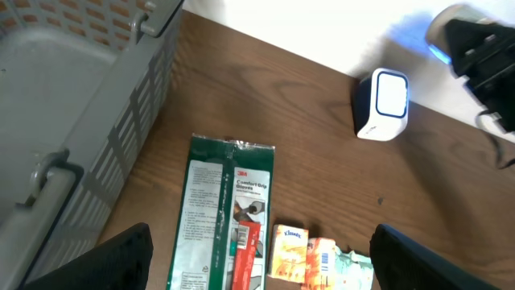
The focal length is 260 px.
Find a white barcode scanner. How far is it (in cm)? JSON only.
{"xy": [381, 96], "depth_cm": 49.0}
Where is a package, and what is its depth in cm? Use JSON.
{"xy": [229, 167], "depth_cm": 42.3}
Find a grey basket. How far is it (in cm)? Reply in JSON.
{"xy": [88, 48], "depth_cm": 41.0}
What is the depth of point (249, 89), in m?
0.50
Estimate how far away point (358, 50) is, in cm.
52.5
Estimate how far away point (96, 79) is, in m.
0.40
